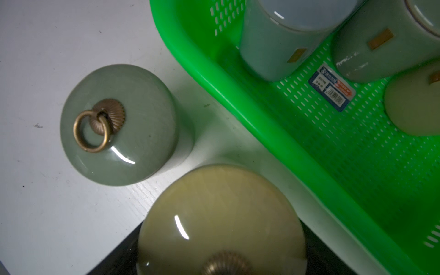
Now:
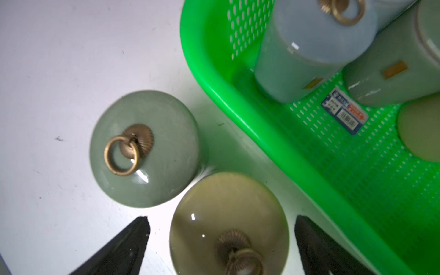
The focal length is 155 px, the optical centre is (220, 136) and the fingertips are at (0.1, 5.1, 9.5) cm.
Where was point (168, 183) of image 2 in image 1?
[144, 159]
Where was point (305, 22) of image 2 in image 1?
out of view
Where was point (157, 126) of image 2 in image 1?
[129, 100]
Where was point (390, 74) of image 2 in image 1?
[376, 44]
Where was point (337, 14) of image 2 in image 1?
out of view
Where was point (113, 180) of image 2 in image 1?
[85, 158]
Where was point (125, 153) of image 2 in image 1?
[95, 129]
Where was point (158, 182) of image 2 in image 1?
[133, 159]
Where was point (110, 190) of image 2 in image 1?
[85, 169]
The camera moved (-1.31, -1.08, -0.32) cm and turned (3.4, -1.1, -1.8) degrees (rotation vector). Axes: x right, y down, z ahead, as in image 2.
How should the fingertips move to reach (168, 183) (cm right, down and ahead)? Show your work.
Match in image 1: (144, 159)
Lens distortion: small
Without the rotation = (144, 159) rotated by (-3.4, 1.1, 1.8) degrees = (146, 166)
Shift in x = 146 - 168 = -22 px
Pixels from centre = 146 - 220 = -74 px
Depth = (focal length * move right - pixels from centre * move ahead) / shift = (155 * (-1.31) - (-74) * (-0.32)) / (-22) = (-203.05 - 23.68) / (-22) = -226.73 / (-22) = 10.3 cm
Right of the camera ~ -3.4 cm
Down from the camera ~ 2.9 cm
Offset = (right, down, depth) - fingertips = (-3.4, 2.9, 10.3) - (0.1, 5.1, 9.5) = (-3.5, -2.2, 0.8) cm
If I closed now, would that point be between the fingertips? no
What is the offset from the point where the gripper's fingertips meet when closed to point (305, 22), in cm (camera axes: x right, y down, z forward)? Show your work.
Match in image 1: out of view, so can't triangulate
Depth by eye ~ 11.0 cm
Right of the camera ~ 6.1 cm
Down from the camera ~ -7.6 cm
Offset = (right, down, depth) - fingertips = (6.1, -7.6, 11.0) - (0.1, 5.1, 9.5) = (6.0, -12.7, 1.5) cm
If I closed now, would that point be between the fingertips? no
